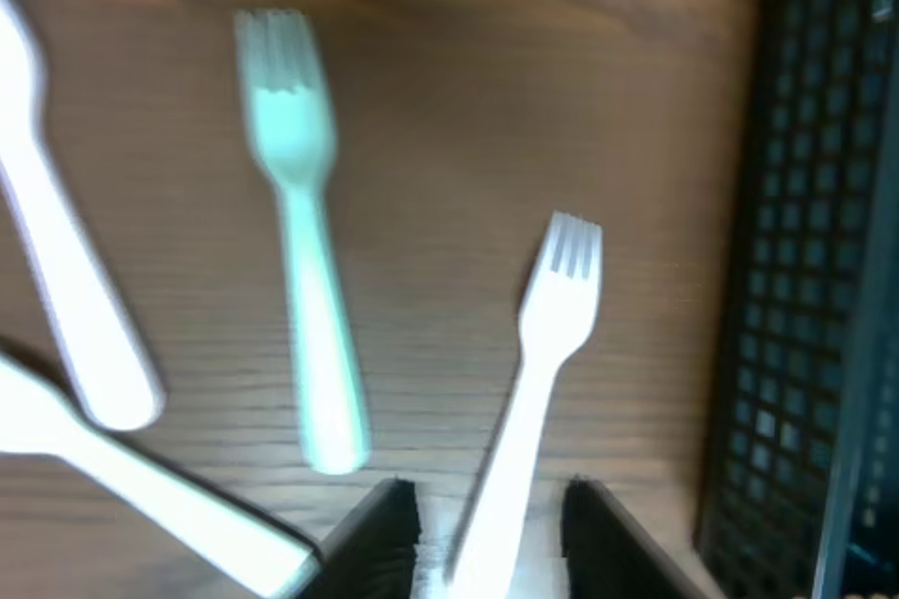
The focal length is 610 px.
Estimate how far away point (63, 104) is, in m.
0.200
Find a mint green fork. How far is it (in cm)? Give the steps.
Position in the image: (308, 294)
Edge pixels: (274, 11), (340, 473)
Span in the image = sqrt((340 - 274)^2 + (473 - 11)^2) = 467 px
Real span: about 16.6 cm
Distance = focal length * real span / span in the image = 610 * 16.6 / 467 = 21.7 cm
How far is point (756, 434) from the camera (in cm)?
22.4
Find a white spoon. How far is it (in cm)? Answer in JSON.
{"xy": [38, 200], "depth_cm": 20.1}
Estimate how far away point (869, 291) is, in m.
0.178
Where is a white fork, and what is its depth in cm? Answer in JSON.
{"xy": [524, 388], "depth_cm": 23.8}
